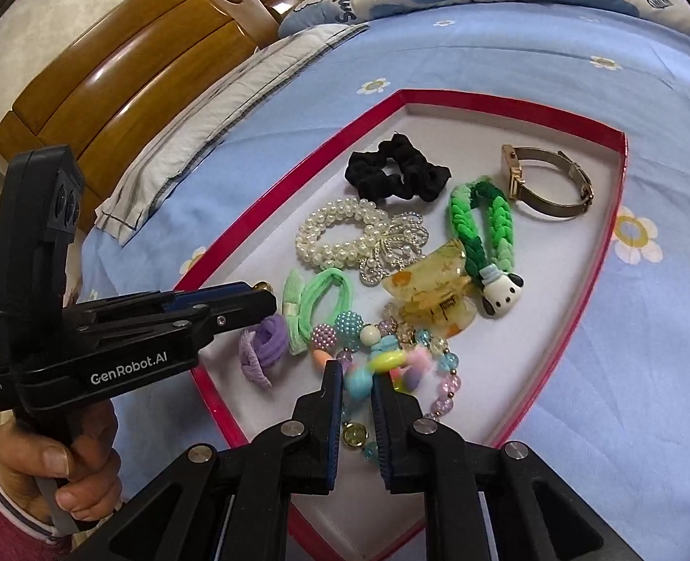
> Tell me how far it is between point (375,274) and point (408,329). In cm, please. Just the number.
4
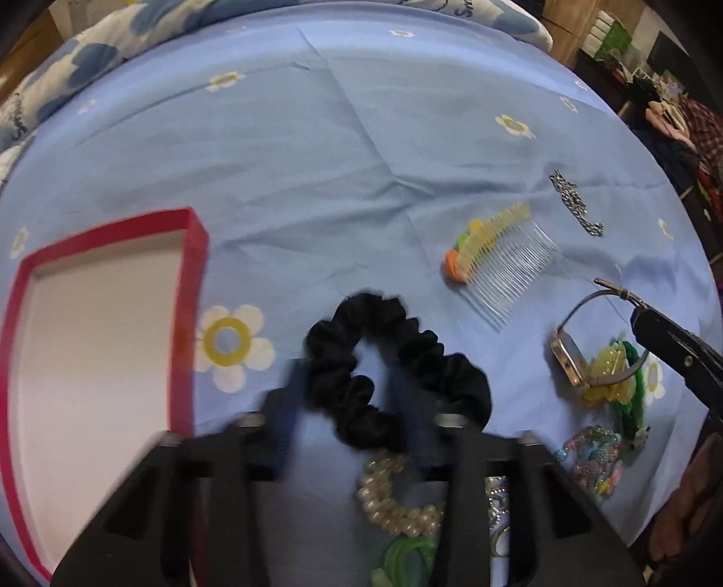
> Tell me how far it is between point (403,450) and point (576,188). In cm, please. Just the number.
30
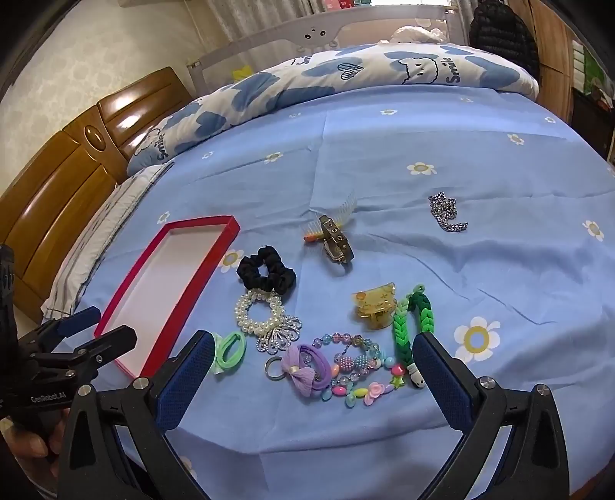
> Tell me how far it is between point (247,80) and point (196,310). In cm, please. Just the number.
96
